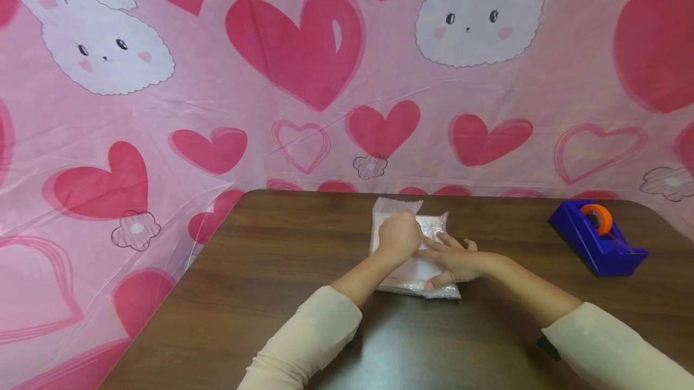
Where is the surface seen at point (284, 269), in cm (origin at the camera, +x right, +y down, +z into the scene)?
(-12.9, 16.9, 50.8)

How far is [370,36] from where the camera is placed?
424mm

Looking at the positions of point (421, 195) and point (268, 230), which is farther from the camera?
point (421, 195)

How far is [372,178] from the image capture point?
649 mm

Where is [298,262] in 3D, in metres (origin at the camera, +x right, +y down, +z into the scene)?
(-0.102, 0.159, 0.521)

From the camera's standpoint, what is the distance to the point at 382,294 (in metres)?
0.454

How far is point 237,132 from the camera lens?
0.577 m

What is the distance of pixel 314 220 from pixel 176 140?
35.9 centimetres

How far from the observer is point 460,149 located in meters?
0.554

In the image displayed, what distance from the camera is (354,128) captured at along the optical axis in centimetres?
55.1

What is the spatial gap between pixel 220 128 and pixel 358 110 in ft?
1.006

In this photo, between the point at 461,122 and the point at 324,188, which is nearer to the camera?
the point at 461,122

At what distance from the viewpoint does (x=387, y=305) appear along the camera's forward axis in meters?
0.444

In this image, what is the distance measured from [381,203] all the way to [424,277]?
0.643 feet

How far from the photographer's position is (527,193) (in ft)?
2.012

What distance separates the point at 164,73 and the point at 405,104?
45.9cm

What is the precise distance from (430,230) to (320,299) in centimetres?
31.3

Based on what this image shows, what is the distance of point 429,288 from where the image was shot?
424 millimetres

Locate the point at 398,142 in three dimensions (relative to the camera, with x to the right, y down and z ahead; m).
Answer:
(0.113, -0.130, 0.567)

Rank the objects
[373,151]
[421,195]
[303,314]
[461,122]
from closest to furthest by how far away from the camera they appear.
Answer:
[303,314] → [461,122] → [373,151] → [421,195]

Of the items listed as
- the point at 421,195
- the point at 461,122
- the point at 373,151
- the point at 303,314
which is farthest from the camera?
the point at 421,195

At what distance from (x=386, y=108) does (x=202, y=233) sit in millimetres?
561

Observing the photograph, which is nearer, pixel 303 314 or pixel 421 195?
pixel 303 314
